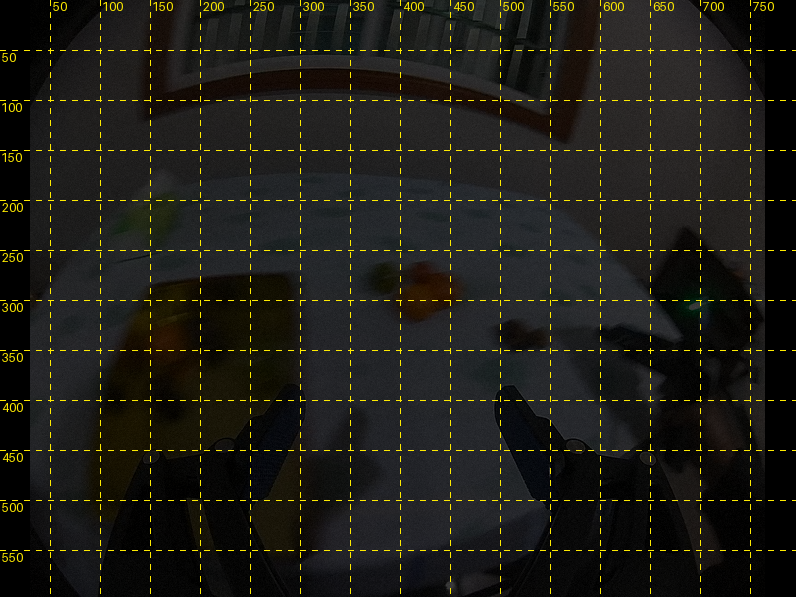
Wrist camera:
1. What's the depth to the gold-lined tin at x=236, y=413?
I'd say 19.2 cm.
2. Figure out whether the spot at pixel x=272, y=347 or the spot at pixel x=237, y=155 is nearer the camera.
The spot at pixel x=272, y=347 is the nearer one.
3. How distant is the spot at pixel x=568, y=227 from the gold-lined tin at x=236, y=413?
Around 80.1 cm.
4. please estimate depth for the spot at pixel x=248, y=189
I'd estimate 50.4 cm.
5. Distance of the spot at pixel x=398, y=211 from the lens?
About 49.6 cm from the camera.
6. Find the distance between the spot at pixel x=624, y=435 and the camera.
21.9 cm from the camera.
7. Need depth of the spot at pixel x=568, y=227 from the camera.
The spot at pixel x=568, y=227 sits about 64.1 cm away.
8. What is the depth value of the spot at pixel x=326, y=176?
It's 59.4 cm away.
